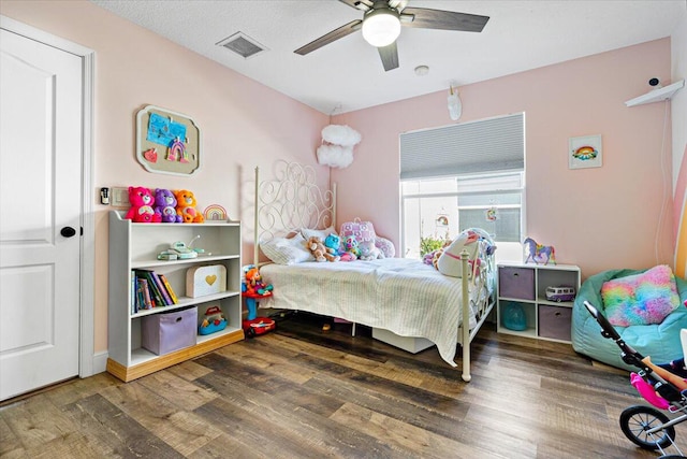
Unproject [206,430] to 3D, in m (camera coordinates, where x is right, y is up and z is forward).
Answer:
(-0.65, -0.96, 1.49)

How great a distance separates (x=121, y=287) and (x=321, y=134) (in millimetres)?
2832

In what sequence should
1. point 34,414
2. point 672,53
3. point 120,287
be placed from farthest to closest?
point 672,53
point 120,287
point 34,414

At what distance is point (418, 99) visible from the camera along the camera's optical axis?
360 centimetres

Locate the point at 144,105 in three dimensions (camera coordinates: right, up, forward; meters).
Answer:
(-1.50, 0.93, 2.34)

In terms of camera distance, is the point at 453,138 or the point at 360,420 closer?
the point at 360,420

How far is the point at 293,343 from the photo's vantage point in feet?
8.55

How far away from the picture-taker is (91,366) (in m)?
2.05

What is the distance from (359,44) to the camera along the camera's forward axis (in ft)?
8.38

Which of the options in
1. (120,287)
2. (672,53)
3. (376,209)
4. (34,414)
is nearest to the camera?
(34,414)

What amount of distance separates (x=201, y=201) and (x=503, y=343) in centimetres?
284

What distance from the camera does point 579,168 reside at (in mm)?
2801

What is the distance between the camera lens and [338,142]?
3.83m

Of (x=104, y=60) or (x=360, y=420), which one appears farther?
(x=104, y=60)

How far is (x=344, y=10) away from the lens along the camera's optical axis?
2148mm

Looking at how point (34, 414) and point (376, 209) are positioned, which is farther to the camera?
point (376, 209)

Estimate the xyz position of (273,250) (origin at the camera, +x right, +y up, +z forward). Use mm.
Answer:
(-692, -211, 3062)

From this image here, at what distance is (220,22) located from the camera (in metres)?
2.28

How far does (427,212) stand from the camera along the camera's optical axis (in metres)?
3.66

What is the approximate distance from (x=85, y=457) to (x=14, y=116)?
1.86m

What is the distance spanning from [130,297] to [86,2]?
196 cm

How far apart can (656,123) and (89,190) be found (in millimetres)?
4285

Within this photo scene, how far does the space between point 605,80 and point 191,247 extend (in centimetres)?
383
